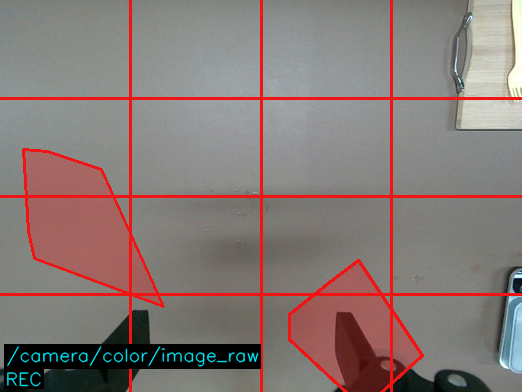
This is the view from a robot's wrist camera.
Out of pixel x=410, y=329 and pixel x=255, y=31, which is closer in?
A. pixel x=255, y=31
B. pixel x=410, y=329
A
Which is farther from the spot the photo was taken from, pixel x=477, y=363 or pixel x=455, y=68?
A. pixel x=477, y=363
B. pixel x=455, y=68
A
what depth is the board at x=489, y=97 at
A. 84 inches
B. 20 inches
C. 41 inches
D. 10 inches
B
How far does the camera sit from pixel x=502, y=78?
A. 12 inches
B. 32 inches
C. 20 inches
C
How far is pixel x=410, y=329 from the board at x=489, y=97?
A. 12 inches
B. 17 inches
B
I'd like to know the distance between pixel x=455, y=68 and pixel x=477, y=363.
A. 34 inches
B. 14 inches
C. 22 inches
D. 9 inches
C
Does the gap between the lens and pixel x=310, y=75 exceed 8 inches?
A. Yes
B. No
A
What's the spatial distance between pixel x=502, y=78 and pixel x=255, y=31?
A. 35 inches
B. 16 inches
B
